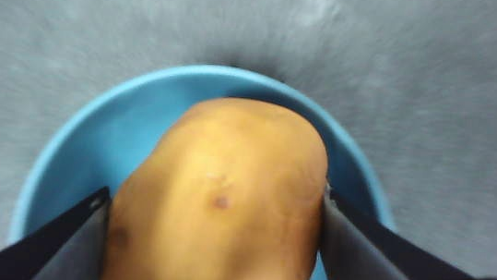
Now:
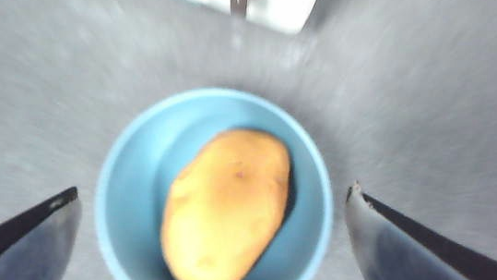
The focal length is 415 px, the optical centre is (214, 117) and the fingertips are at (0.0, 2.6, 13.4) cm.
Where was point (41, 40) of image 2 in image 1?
out of view
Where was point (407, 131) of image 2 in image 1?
[476, 119]
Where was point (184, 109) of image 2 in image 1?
[155, 93]
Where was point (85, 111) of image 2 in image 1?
[16, 86]
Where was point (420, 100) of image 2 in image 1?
[495, 75]
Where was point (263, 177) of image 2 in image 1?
[269, 209]
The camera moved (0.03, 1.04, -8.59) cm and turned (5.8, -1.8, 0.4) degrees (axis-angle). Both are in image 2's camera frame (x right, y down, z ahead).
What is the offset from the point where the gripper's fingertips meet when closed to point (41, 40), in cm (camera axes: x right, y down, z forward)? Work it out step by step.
Match in image 1: out of view, so can't triangulate
Estimated depth ≈ 31.6 cm
Right of the camera = (x − centre x) × depth ÷ focal length = (41 − 214) × 31.6 ÷ 415 = -13.2 cm
Down from the camera = (y − centre y) × depth ÷ focal length = (40 − 117) × 31.6 ÷ 415 = -5.9 cm
From the fingertips = (right, down, depth) − fingertips = (-13.2, -5.9, 31.6) − (0.0, 2.6, 13.4) = (-13.2, -8.5, 18.2) cm
Would the fingertips close on that exact spot? no
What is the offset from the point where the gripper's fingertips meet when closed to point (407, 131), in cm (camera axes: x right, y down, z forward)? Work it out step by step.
Match in image 1: (476, 119)
Lens distortion: small
Without the rotation = (476, 119) rotated by (-5.8, 1.8, -0.4) degrees = (496, 160)
Shift in x = 496 − 407 = 89 px
Pixels from centre = 496 − 214 = 282 px
Depth = (focal length × move right − pixels from centre × move ahead) ÷ shift = (415 × 0.03 − 282 × (-8.59)) ÷ 89 = (12.45 − (-2422.38)) ÷ 89 = 2434.83 ÷ 89 = 27.4 cm
Right of the camera = (x − centre x) × depth ÷ focal length = (407 − 214) × 27.4 ÷ 415 = 12.7 cm
Down from the camera = (y − centre y) × depth ÷ focal length = (131 − 117) × 27.4 ÷ 415 = 0.9 cm
From the fingertips = (right, down, depth) − fingertips = (12.7, 0.9, 27.4) − (0.0, 2.6, 13.4) = (12.7, -1.7, 14.0) cm
Would the fingertips close on that exact spot? no
